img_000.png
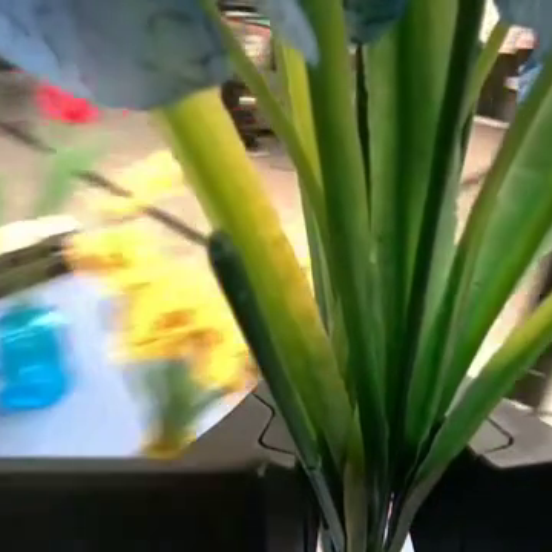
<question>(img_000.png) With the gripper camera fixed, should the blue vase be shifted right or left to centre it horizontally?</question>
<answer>right</answer>
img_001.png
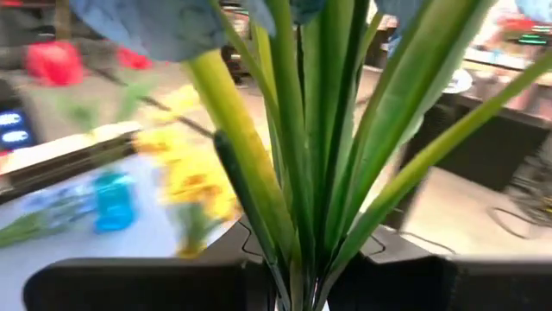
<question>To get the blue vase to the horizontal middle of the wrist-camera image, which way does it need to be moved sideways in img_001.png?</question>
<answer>right</answer>
